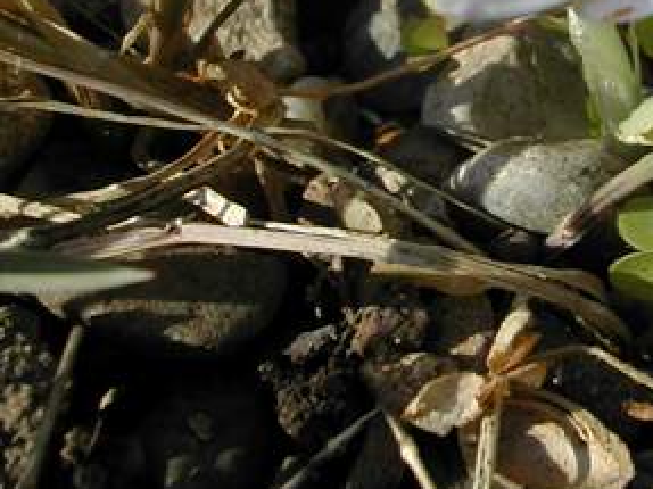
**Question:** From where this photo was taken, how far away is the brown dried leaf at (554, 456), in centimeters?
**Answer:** 19 cm

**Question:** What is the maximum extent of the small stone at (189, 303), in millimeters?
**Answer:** 21 mm

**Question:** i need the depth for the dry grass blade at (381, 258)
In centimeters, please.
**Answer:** 19 cm

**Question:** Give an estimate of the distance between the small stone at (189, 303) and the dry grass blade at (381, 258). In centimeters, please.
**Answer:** 2 cm

